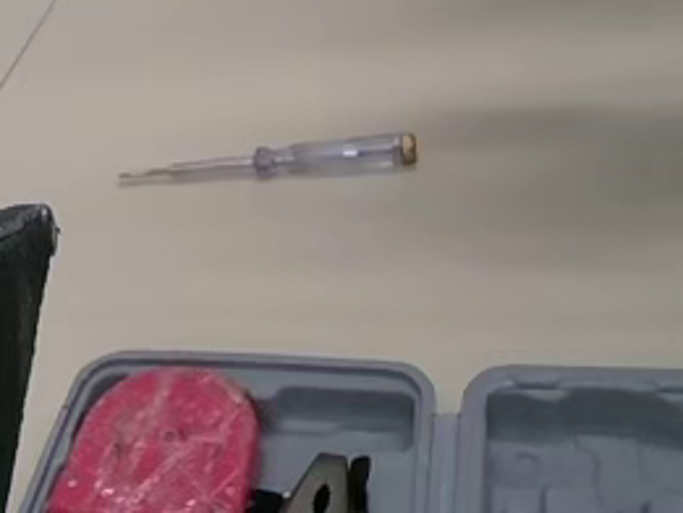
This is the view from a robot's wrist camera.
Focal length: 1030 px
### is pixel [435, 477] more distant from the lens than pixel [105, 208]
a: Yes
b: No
b

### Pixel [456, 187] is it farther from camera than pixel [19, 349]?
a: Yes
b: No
a

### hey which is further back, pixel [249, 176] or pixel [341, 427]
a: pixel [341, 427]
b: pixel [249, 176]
b

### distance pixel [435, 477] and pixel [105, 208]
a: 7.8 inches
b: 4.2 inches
a

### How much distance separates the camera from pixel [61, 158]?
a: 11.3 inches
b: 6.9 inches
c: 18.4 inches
c

